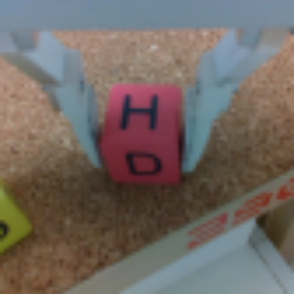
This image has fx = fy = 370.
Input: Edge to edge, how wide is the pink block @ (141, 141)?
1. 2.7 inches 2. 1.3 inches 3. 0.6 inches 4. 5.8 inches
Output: 2
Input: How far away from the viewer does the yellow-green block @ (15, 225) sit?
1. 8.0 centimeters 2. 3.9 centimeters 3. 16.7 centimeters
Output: 3
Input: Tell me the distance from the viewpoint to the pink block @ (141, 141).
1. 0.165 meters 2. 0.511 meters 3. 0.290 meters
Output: 1
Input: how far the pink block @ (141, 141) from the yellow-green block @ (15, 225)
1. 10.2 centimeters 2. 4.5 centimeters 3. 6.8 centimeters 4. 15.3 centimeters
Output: 3
